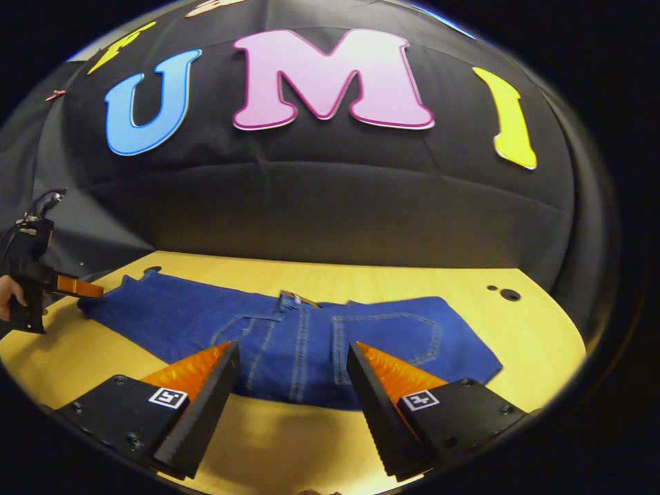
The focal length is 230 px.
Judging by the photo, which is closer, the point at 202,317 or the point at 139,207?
the point at 202,317

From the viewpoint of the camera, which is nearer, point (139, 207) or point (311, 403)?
point (311, 403)

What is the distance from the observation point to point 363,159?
0.36 m

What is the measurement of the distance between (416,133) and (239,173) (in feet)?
1.13

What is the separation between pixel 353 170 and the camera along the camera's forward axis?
373 mm

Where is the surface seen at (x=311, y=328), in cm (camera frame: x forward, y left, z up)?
(26.2, 2.1, -11.6)

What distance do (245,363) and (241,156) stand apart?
0.38 metres

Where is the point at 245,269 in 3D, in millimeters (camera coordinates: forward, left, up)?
(445, 181, -55)

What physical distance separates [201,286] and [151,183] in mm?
325

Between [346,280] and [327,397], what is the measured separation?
28.1 centimetres

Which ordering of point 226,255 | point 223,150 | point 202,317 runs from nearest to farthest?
1. point 202,317
2. point 223,150
3. point 226,255

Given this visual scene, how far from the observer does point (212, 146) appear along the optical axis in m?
0.34

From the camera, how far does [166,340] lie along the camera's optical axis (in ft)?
0.65

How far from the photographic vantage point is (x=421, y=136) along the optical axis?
0.33 metres

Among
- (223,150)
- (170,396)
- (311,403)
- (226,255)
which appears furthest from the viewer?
(226,255)

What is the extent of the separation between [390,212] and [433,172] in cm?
12.7

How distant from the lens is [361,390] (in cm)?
10.1

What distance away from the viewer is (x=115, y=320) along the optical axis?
0.20m

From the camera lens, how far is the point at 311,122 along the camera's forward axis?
32.5cm

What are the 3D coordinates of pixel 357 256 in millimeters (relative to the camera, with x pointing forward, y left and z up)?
(475, -60, -23)

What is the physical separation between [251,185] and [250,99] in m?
0.20

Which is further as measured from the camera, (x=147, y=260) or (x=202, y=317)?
(x=147, y=260)

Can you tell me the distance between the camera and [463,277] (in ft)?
1.48
